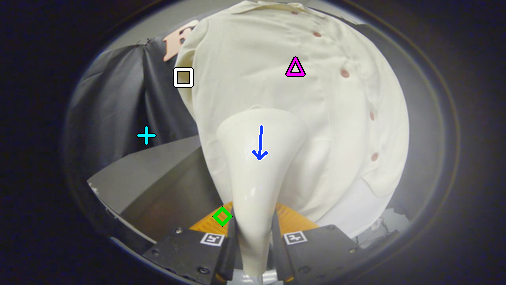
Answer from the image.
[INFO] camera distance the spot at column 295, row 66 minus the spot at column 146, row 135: -0.368 meters.
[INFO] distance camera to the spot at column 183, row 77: 0.155 meters.
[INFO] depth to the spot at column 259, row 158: 0.118 meters.
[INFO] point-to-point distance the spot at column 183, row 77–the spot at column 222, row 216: 0.228 meters.
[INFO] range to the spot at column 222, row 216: 0.099 meters.
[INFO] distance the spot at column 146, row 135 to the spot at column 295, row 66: 0.729 meters.
